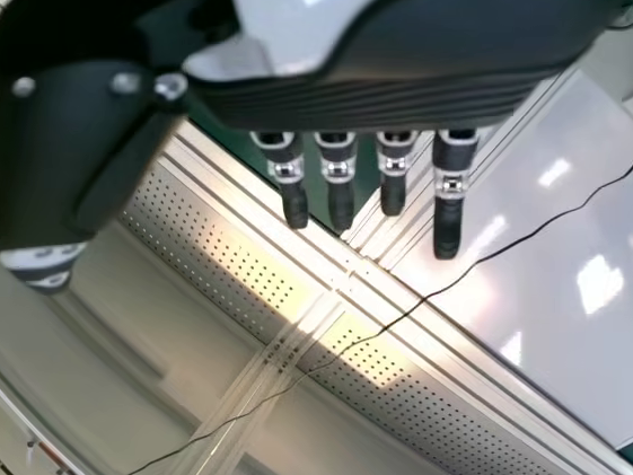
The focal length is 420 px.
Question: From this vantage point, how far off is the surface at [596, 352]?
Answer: 24.8 in.

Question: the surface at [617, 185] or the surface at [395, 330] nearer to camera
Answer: The surface at [617, 185].

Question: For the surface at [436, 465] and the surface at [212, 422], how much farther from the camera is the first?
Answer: 5.5 in.

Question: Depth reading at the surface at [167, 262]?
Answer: 38.1 in.

